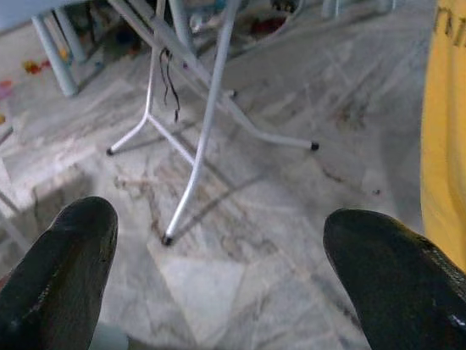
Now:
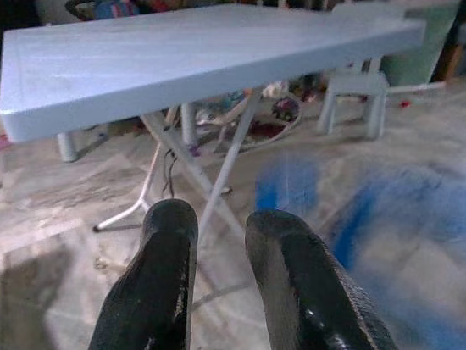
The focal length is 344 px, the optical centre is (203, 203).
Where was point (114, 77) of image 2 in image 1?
out of view
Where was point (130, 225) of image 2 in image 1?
[142, 143]
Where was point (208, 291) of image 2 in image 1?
[224, 188]
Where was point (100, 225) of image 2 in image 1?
[113, 148]
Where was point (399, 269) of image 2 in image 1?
[416, 139]
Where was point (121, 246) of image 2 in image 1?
[136, 163]
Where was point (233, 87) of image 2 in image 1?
out of view
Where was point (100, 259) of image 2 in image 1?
[118, 178]
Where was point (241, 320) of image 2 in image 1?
[260, 209]
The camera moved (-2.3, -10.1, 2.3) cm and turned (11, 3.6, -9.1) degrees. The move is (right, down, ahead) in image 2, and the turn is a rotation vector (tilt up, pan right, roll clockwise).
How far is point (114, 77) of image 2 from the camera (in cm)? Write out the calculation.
Match in image 1: out of view, so can't triangulate
Estimated depth ≈ 52.7 cm
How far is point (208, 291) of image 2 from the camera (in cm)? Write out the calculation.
Match in image 1: (224, 188)
Lens distortion: small
Without the rotation = (224, 188) rotated by (-11, -3.6, 9.1) degrees = (199, 256)
Disparity in y = 256 − 291 = -35 px
Pixels from centre = 256 − 203 = 53 px
Depth = (focal length × move down − pixels from centre × move ahead) / disparity = (344 × (-10.1) − 53 × 2.3) / (-35) = (-3474.4 − 121.9) / (-35) = -3596.3 / (-35) = 102.8 cm
